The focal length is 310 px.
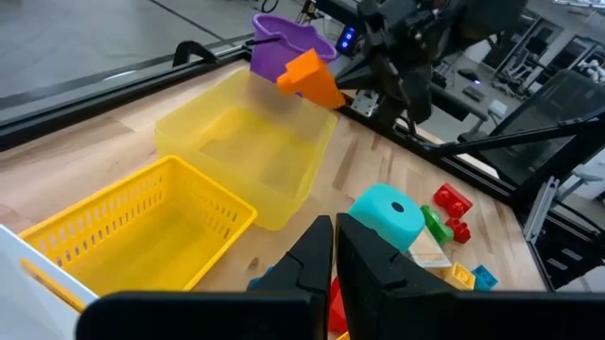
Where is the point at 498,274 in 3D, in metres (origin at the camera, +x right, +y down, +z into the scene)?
(0.316, 0.165, 0.495)

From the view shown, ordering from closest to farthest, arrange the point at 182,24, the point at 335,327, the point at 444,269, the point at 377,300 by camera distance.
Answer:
1. the point at 377,300
2. the point at 335,327
3. the point at 444,269
4. the point at 182,24

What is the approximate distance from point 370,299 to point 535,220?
2.439 feet

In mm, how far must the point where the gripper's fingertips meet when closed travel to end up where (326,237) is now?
26

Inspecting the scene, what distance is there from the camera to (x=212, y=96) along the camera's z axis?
44.6 centimetres

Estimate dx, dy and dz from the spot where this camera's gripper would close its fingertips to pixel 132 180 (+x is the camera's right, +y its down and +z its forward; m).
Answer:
(-0.169, -0.012, 0.171)

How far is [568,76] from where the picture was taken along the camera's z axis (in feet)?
5.757

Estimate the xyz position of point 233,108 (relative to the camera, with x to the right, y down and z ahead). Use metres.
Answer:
(-0.126, -0.115, 0.541)

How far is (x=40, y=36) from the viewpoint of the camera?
2.055 m

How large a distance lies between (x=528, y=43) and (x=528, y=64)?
271 mm

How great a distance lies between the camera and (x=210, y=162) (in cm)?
33.0

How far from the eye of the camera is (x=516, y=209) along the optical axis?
702 millimetres

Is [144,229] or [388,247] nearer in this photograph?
[388,247]

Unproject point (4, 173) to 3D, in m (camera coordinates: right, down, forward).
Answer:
(-0.292, 0.000, 0.295)

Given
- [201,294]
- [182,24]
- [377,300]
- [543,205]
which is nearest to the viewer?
[201,294]

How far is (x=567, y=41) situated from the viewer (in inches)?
154.48

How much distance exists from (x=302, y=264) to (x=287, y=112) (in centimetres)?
50.3

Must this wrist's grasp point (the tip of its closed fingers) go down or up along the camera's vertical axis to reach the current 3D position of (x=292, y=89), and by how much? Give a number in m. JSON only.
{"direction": "up", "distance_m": 0.119}

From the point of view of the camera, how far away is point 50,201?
292 mm

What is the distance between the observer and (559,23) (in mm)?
3893

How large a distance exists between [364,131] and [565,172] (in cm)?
42.6

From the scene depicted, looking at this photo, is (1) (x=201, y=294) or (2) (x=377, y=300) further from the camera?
(2) (x=377, y=300)

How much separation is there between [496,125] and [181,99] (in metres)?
2.222

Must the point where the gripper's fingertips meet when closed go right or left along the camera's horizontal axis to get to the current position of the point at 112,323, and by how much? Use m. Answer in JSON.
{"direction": "left", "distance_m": 0.033}

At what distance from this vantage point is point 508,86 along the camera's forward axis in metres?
4.200

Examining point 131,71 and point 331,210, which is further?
point 131,71

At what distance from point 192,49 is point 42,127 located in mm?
329
